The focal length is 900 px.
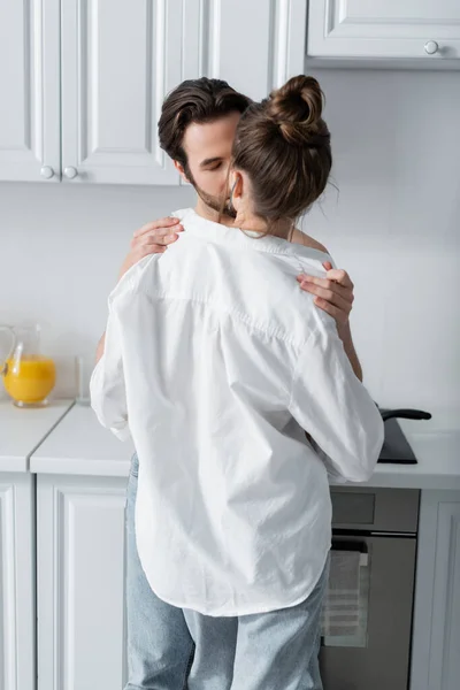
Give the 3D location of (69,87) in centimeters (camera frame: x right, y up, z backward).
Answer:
(-38, 61, -212)

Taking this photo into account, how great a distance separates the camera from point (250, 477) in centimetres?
141

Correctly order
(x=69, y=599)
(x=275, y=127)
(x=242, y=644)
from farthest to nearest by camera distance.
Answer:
(x=69, y=599) → (x=242, y=644) → (x=275, y=127)

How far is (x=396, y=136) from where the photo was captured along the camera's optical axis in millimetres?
2451

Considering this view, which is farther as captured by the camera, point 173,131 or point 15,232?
point 15,232

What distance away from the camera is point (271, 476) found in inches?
55.7

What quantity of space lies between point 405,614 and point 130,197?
1.32 metres

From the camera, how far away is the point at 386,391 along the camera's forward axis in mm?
2572

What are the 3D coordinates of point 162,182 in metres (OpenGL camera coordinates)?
(-0.16, 0.39, -2.16)

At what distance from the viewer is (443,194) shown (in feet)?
8.12

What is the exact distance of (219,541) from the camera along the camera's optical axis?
1.49 m

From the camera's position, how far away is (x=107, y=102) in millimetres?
2119

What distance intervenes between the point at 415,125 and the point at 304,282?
4.04 feet

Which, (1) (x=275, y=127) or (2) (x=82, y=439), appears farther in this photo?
(2) (x=82, y=439)

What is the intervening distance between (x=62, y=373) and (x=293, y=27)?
1171mm

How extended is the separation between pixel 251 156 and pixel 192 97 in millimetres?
534

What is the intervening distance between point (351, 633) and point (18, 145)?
4.57 ft

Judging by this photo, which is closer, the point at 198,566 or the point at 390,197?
the point at 198,566

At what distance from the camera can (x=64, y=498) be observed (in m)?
2.10

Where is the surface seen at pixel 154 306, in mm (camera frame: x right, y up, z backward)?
(-116, 59, -1379)

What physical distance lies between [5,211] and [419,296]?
1195 millimetres

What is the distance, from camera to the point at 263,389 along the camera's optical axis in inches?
53.9

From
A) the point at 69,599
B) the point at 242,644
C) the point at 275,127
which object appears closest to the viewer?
the point at 275,127
